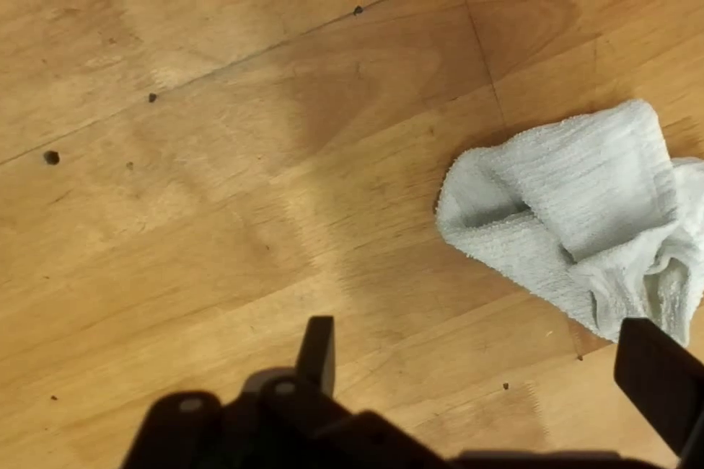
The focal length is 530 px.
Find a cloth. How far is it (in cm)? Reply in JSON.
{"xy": [586, 194], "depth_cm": 34.8}
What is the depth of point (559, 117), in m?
0.37
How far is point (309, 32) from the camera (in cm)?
34.0
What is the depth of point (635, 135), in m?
0.34
